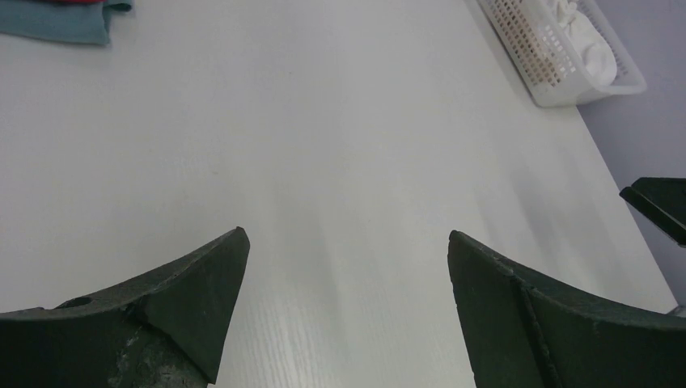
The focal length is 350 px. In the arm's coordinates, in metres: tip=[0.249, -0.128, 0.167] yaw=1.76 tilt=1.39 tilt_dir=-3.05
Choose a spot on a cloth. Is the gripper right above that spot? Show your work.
Cloth: pixel (74, 23)
Going straight down, the gripper lands at: (254, 300)
Error right in the image ≈ -0.172 m
Error up in the image ≈ 0.189 m
Image right, in the arm's axes = (cos(yaw), sin(yaw)) = (cos(1.76), sin(1.76)) = (-0.188, 0.982)
Image up, in the arm's axes = (-sin(yaw), cos(yaw)) = (-0.982, -0.188)
Move = error right × image right + error up × image up = -0.172 × (-0.188, 0.982) + 0.189 × (-0.982, -0.188) = (-0.153, -0.204) m
Goal = tip + move = (0.249, -0.128) + (-0.153, -0.204) = (0.096, -0.332) m
Length of the move = √((-0.153)² + (-0.204)²) = 0.255 m
Lined up (within 0.02 m)? 0.255 ≥ 0.02, so no
